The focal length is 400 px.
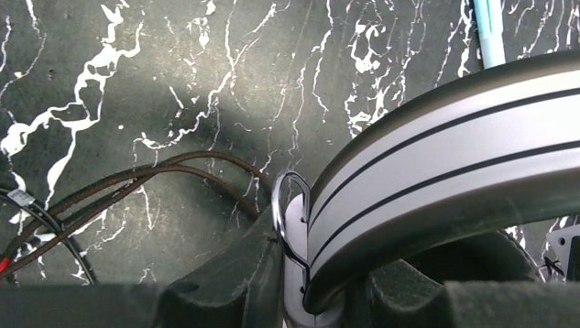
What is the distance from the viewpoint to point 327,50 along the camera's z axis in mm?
323

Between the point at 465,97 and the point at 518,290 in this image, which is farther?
the point at 465,97

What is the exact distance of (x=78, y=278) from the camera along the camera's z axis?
0.28m

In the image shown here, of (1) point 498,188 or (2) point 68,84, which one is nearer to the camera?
(1) point 498,188

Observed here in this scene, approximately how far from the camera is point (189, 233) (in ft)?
0.99

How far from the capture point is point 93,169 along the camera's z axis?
0.883 ft

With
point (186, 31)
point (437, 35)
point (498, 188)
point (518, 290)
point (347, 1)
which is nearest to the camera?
point (518, 290)

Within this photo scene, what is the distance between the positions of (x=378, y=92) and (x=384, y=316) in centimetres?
31.3

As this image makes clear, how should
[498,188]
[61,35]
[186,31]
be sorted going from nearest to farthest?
[498,188] < [61,35] < [186,31]

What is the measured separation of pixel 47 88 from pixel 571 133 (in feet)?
0.90

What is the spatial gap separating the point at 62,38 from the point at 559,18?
49.5cm

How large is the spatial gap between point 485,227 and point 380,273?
0.089 ft

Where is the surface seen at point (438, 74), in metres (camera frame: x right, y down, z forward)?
(0.144, -0.087, 0.375)

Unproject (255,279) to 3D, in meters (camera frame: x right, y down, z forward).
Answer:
(-0.007, 0.024, 0.083)

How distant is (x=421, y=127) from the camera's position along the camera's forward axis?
77mm

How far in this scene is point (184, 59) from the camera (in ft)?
0.92

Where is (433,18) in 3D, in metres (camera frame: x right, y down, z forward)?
(0.134, -0.135, 0.361)

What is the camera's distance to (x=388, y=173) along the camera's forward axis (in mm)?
79

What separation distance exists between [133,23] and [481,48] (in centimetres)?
32.2

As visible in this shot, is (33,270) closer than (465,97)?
No

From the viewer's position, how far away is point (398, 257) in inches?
2.97

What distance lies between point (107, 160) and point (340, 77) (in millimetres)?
188

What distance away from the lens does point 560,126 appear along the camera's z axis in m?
0.06
